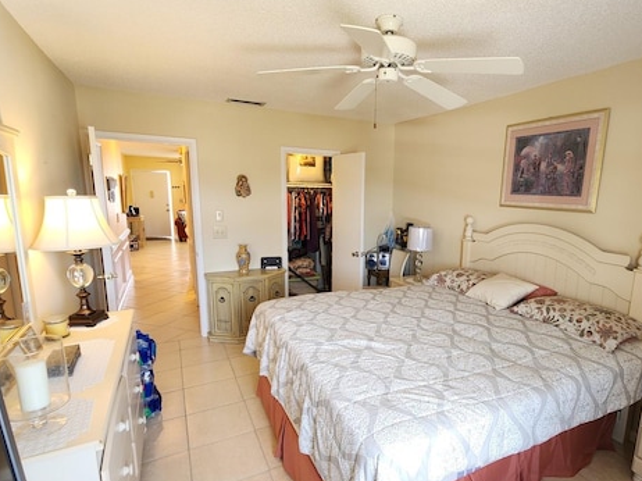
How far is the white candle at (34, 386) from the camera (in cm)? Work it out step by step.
Edges: (28, 359), (37, 412)
Real span ~ 16.2 cm
Span in pixels = sqrt((37 - 28)**2 + (412 - 359)**2) = 54 px
Focal length ~ 360 px
Distance from the camera = focal length * real span / span in pixels = 360 * 16.2 / 54 = 108.0 cm
